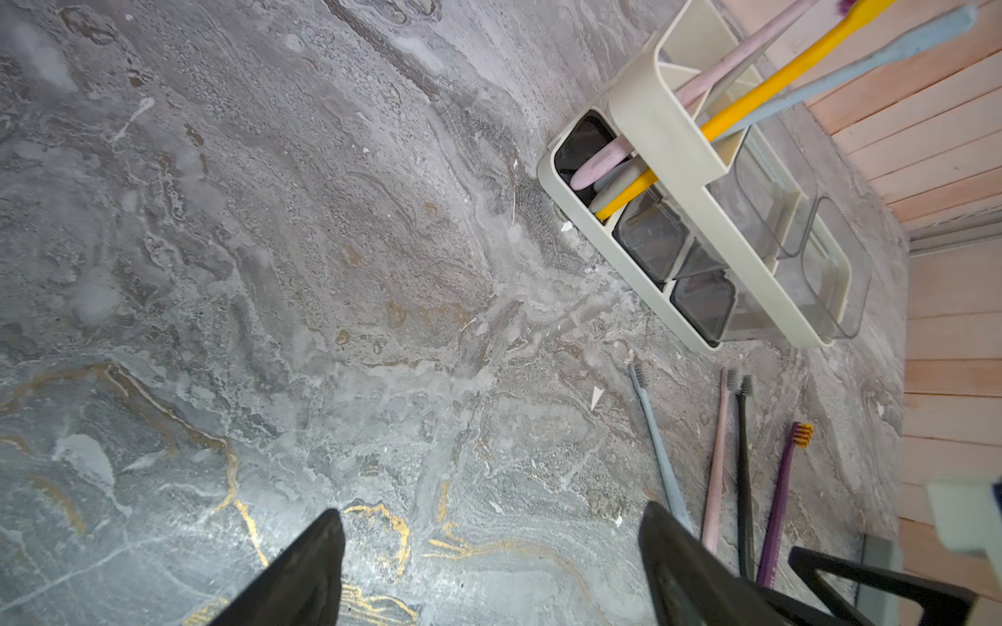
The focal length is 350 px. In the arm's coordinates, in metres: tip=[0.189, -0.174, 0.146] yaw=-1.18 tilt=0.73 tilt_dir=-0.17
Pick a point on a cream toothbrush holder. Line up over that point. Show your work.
Cream toothbrush holder: pixel (651, 125)
Where the gripper would land: (398, 435)
Error right in the picture ≈ 0.109 m
Error up in the picture ≈ 0.160 m
Picture right, in the arm's axes = (cos(yaw), sin(yaw)) = (cos(-1.18), sin(-1.18)) = (0.381, -0.925)
Picture up, in the arm's axes = (-sin(yaw), cos(yaw)) = (0.925, 0.381)
Move = error right · picture right + error up · picture up = 0.109 · (0.381, -0.925) + 0.160 · (0.925, 0.381) = (0.190, -0.040) m
Goal = tip + move = (0.189, -0.174) + (0.190, -0.040) = (0.379, -0.214) m
Length of the move = √(0.190² + (-0.040)²) = 0.194 m
Lined up before moving (within 0.02 m)? 0.194 ≥ 0.02, so no
